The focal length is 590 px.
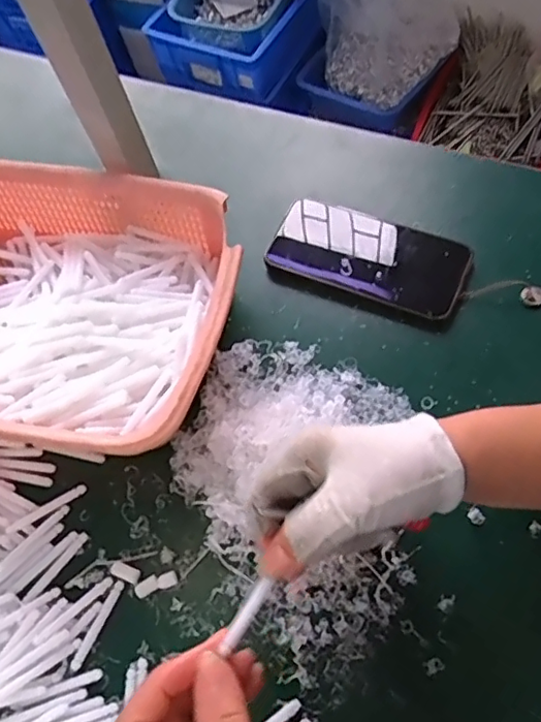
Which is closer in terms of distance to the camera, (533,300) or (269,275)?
(533,300)

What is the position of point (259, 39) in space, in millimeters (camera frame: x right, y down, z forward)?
(-20, -655, 1235)

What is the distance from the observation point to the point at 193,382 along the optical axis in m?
0.385

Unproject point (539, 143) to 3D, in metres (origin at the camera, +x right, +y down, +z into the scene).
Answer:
(0.551, -0.445, 1.190)

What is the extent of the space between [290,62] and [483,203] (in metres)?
0.968

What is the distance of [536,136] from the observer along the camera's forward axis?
3.922 ft

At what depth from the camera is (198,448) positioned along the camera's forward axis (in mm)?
425

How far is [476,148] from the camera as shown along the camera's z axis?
121.6 cm

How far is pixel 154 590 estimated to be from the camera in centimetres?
39.4

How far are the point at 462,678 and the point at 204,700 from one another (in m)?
0.168

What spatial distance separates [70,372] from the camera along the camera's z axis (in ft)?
1.441

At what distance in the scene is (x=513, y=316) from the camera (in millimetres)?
447

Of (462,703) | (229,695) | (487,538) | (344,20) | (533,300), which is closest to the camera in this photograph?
(229,695)

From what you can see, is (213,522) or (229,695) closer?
(229,695)

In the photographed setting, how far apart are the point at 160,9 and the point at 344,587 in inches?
51.36

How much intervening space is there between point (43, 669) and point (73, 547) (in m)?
0.077

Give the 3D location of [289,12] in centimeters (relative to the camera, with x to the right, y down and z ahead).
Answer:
(4.3, -73.6, 127.7)

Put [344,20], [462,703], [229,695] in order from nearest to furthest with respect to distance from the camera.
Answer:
[229,695], [462,703], [344,20]

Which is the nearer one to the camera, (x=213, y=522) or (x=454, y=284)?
(x=213, y=522)

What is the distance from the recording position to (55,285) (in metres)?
0.501

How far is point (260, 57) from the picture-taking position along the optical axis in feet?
4.123

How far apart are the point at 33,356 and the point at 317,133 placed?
32.1 centimetres

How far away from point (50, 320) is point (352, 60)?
1.096 m
